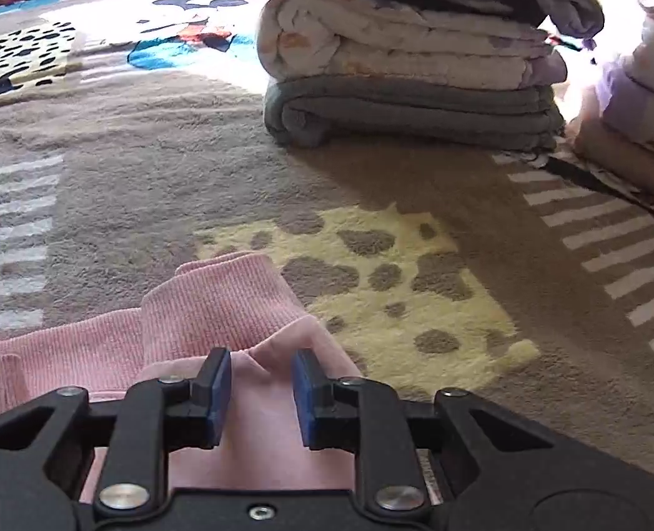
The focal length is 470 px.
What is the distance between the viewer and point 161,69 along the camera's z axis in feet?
1.342

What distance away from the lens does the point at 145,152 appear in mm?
294

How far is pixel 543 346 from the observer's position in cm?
21.5

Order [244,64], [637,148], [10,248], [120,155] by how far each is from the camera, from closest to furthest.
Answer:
[10,248], [120,155], [637,148], [244,64]

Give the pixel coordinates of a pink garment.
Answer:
(161, 344)

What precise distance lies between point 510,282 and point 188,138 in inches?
9.09

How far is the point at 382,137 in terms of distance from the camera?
1.102ft

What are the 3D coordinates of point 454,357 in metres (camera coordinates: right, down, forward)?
(0.059, 0.042, 0.207)

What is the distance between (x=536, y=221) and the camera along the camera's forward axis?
0.290m

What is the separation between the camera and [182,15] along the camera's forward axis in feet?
1.850

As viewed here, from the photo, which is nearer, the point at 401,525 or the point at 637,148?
the point at 401,525

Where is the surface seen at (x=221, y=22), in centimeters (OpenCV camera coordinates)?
(-13.0, -31.9, 54.0)

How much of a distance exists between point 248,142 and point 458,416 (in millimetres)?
270

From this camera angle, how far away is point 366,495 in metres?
0.063

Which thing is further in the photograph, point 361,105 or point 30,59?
point 30,59

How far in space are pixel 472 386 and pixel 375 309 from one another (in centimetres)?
6.0

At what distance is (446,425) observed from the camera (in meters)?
0.088

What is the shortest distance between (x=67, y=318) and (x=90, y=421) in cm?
13.2

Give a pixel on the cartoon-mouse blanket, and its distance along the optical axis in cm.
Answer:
(148, 175), 27.5 cm
